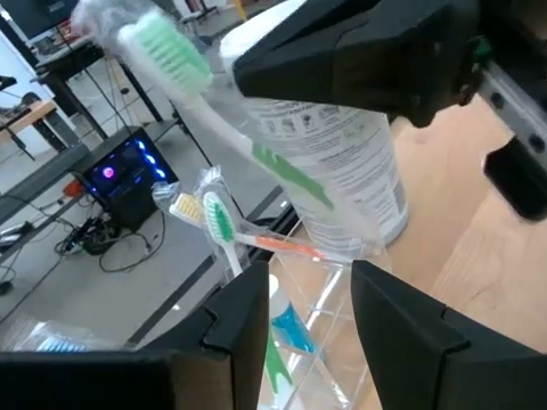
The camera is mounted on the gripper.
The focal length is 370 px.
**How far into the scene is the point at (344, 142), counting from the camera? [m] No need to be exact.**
Looks like 0.28 m.

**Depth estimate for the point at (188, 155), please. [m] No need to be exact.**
Somewhere near 2.85 m.

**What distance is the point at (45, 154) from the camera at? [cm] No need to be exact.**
I'd estimate 248 cm.

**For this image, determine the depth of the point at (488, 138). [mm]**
Roughly 401 mm from the viewpoint.

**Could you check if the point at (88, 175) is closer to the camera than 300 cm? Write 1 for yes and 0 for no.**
1

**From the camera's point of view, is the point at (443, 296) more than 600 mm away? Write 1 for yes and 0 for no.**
0

